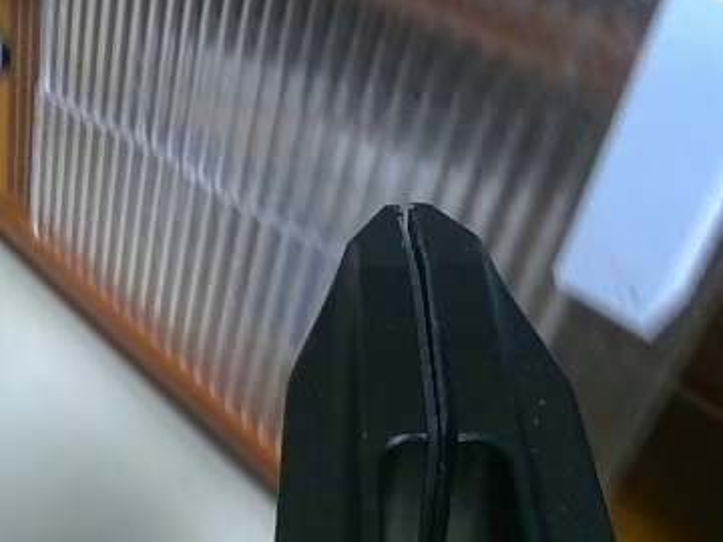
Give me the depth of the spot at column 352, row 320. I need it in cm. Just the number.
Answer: 8
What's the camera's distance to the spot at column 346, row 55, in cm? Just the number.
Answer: 19
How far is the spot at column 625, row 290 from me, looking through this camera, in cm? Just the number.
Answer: 15
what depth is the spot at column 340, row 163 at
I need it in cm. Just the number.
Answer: 20
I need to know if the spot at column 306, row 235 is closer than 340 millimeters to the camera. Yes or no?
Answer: Yes
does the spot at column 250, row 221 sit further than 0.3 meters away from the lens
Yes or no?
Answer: No
